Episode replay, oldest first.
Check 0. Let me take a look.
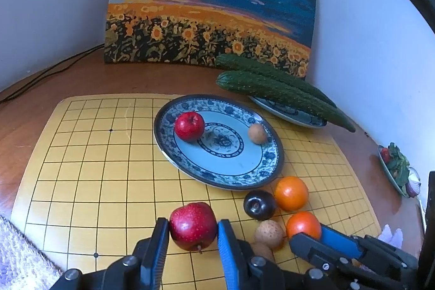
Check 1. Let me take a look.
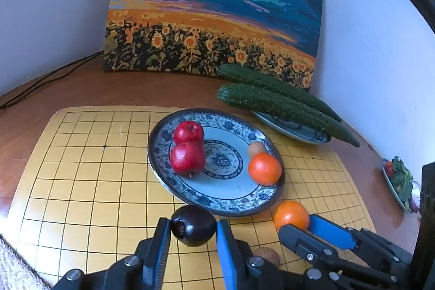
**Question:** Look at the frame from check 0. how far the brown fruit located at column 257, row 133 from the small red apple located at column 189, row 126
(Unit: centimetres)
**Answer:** 8.0

